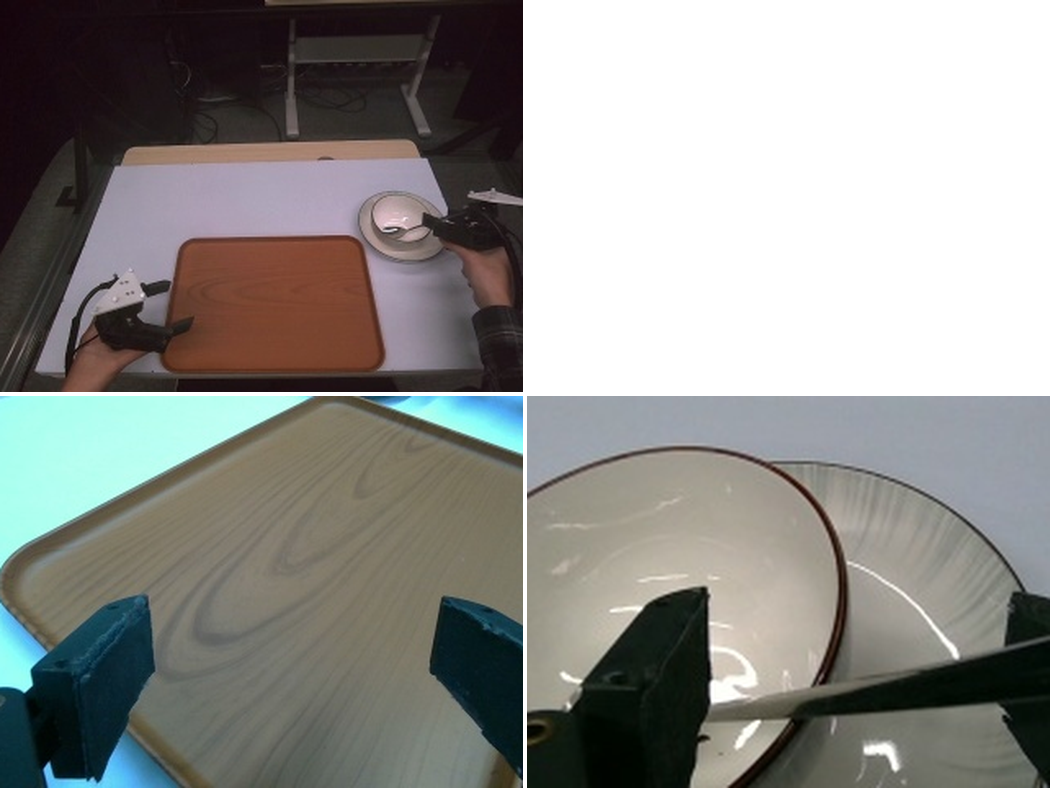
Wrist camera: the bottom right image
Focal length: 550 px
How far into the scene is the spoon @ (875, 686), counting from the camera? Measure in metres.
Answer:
0.088m
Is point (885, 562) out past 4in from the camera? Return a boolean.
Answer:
True
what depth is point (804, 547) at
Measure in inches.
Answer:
5.9in
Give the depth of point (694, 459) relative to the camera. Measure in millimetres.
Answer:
159mm
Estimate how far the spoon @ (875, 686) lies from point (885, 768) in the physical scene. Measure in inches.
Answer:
3.3in
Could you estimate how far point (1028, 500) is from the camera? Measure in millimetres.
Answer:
224mm
